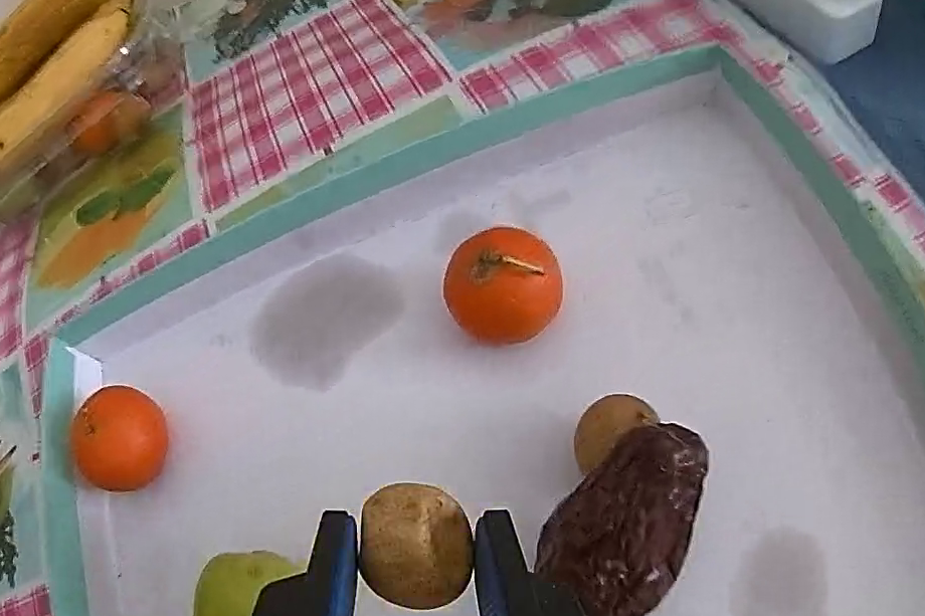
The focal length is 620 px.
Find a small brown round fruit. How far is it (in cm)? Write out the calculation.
Pixel: (413, 526)
Edges: (416, 483), (416, 608)
Size in the image = 608 - 483 = 125 px
Actual size ≈ 2.4 cm
Distance = focal length · actual size / size in the image = 620 · 2.4 / 125 = 11.9 cm
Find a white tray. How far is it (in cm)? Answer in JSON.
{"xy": [313, 372], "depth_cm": 21.6}
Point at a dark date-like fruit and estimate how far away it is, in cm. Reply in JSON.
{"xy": [614, 544], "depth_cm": 13.1}
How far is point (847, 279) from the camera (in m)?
0.164
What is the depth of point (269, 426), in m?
0.213
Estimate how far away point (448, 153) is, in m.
0.208
